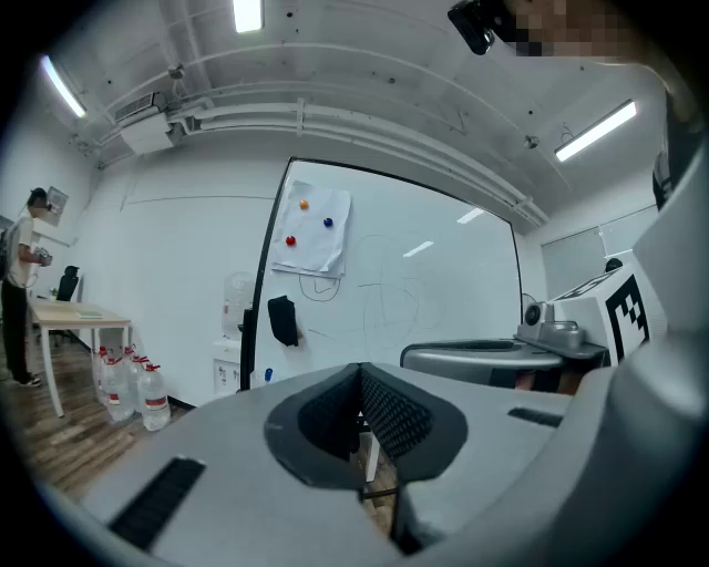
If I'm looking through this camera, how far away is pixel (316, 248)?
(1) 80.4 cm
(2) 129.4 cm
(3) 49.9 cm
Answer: 3
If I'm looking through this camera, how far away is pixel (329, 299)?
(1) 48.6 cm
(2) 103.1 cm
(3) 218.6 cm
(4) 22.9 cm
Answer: 1
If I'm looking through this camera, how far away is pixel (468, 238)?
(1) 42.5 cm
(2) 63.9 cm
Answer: 2
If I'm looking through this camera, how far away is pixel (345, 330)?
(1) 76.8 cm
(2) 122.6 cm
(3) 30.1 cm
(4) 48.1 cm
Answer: 4
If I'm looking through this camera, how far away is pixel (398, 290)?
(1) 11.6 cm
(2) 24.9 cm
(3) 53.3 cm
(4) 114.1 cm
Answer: 3
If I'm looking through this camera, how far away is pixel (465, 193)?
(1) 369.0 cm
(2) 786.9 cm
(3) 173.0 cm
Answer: 3
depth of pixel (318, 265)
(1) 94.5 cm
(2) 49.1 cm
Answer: 2
